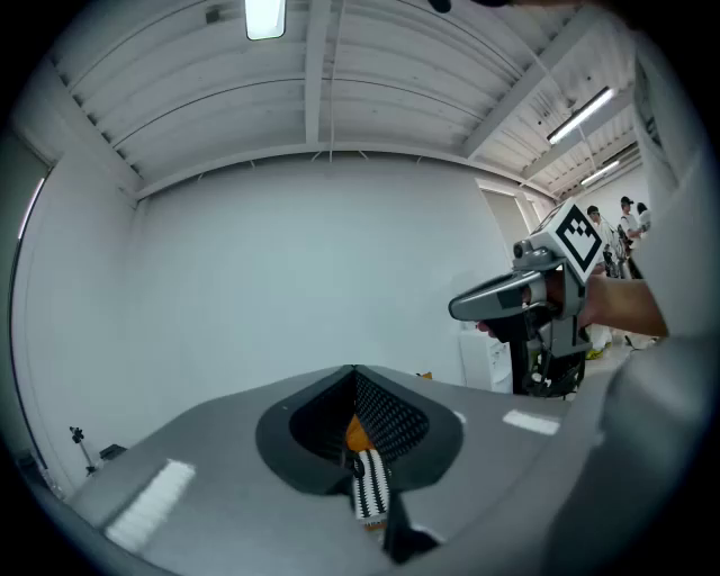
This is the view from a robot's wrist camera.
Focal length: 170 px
Between the point at x=438, y=147 and the point at x=402, y=284, the one lying at greater depth is the point at x=438, y=147.
Between the point at x=290, y=334 and the point at x=273, y=207, the one lying at greater depth is the point at x=273, y=207.
The distance from the point at x=273, y=207 to the point at x=290, y=334 is 1.05 metres.
The range from the camera to the point at x=345, y=357 is 1.15 metres.
The picture puts the point at x=348, y=276 at a depth of 1.28 metres.
The picture puts the point at x=296, y=312 at a depth of 1.16 metres.
